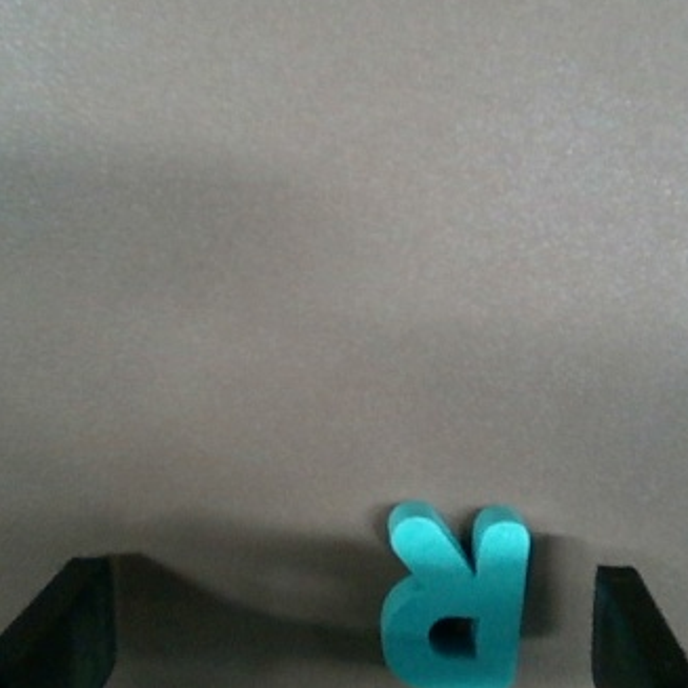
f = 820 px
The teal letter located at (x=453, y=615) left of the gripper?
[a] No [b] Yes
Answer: a
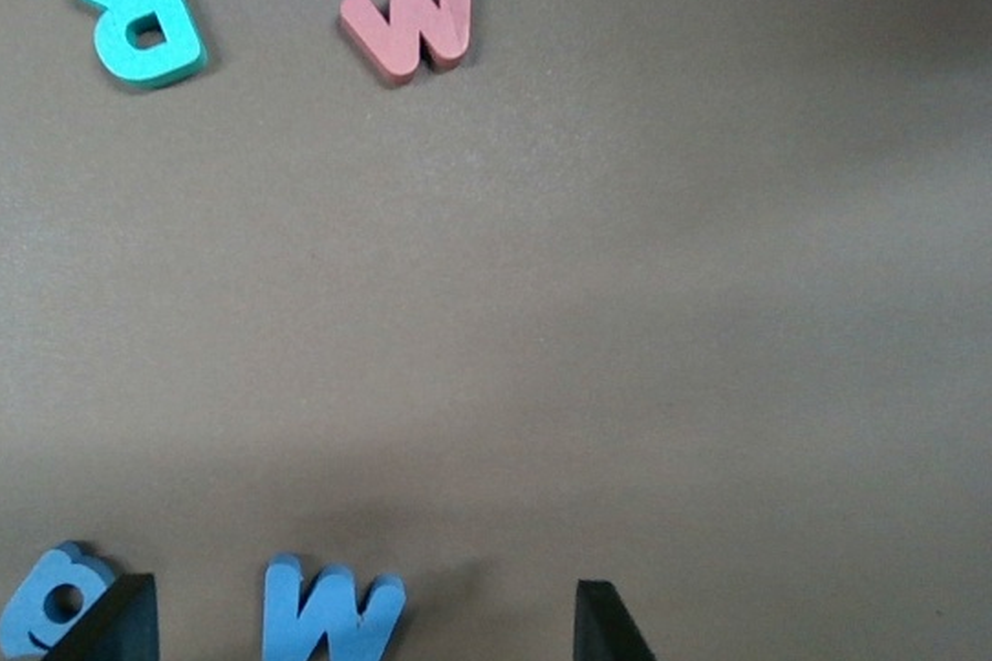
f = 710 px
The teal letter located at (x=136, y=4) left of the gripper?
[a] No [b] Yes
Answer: b
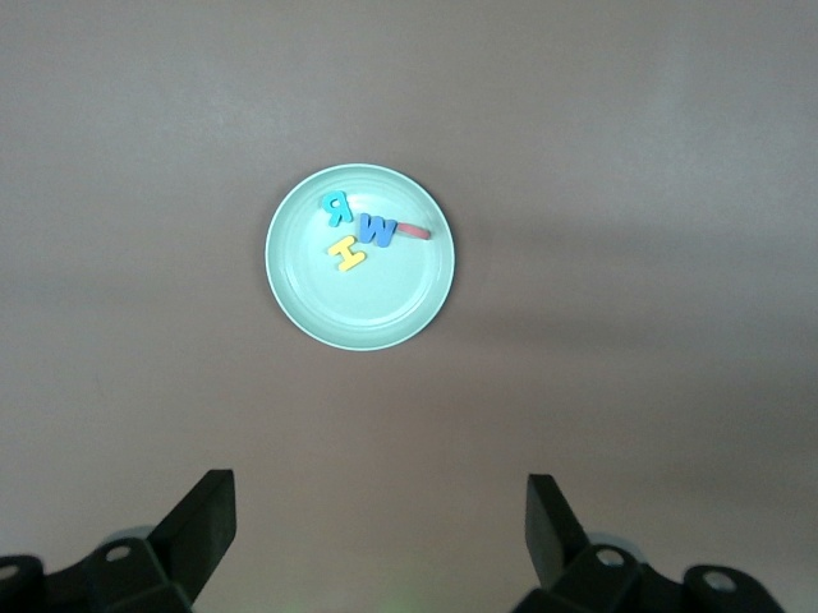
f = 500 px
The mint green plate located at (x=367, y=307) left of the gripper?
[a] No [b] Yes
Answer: b
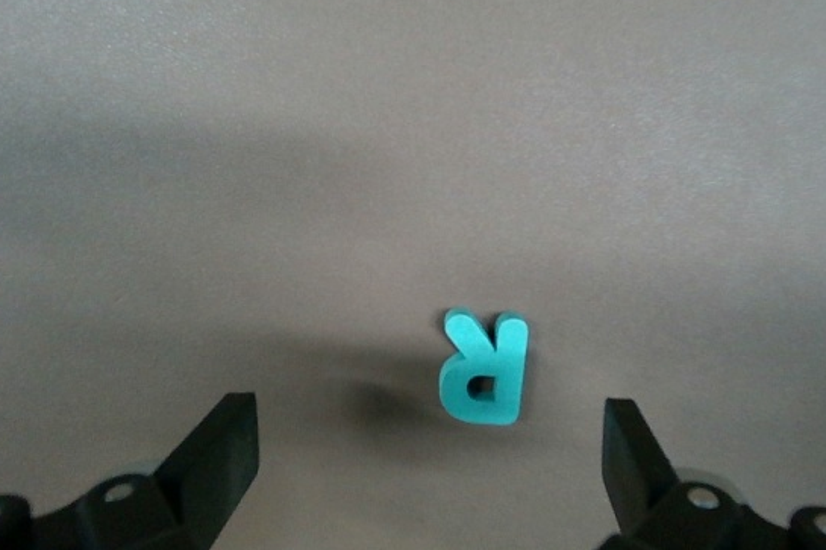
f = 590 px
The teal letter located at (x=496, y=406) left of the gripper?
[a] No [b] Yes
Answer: a
